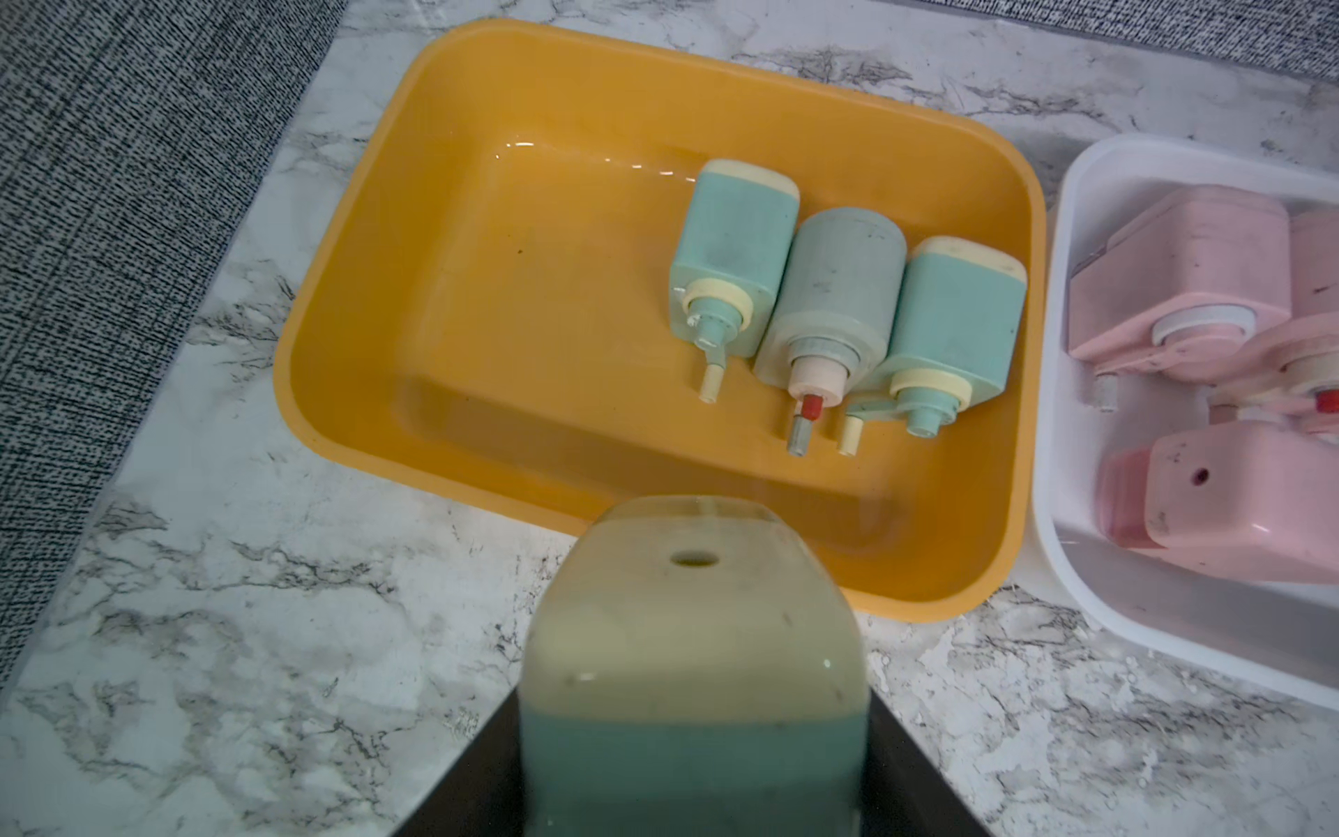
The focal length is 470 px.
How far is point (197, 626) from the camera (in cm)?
25.7
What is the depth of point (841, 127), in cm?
26.8
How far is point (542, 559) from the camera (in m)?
0.27
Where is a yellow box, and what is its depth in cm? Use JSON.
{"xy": [485, 370], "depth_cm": 28.6}
